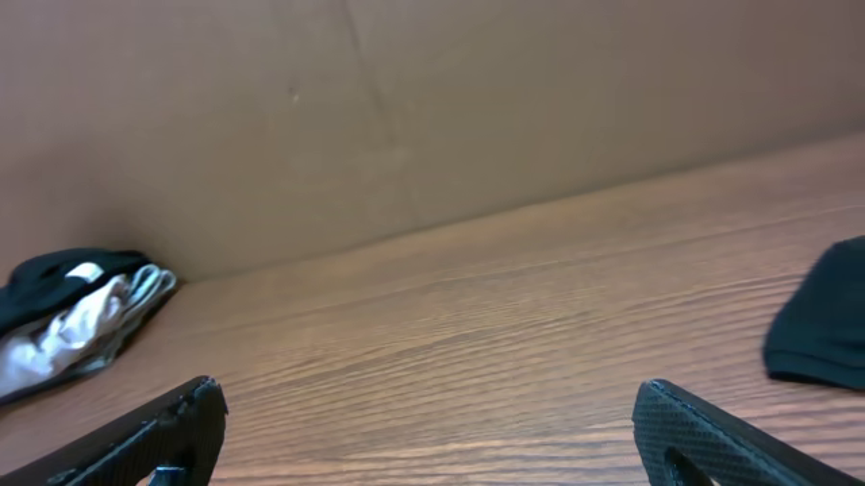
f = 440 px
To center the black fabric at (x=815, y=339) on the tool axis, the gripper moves 0.25 meters to the right and 0.11 meters down.
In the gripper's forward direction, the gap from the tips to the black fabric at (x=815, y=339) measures 0.16 meters.
